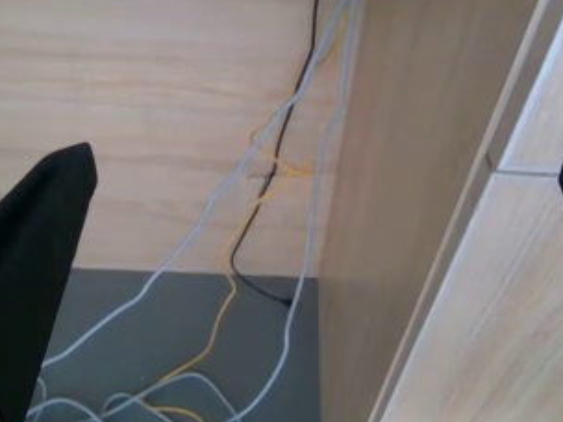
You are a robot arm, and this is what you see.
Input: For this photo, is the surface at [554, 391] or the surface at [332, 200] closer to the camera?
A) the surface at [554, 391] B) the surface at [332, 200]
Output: A
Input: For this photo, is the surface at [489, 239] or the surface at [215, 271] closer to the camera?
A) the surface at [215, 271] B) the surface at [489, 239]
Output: B
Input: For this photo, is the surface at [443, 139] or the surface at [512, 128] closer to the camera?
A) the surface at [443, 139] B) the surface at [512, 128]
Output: B
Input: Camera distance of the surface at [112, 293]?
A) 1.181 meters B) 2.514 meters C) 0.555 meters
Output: A
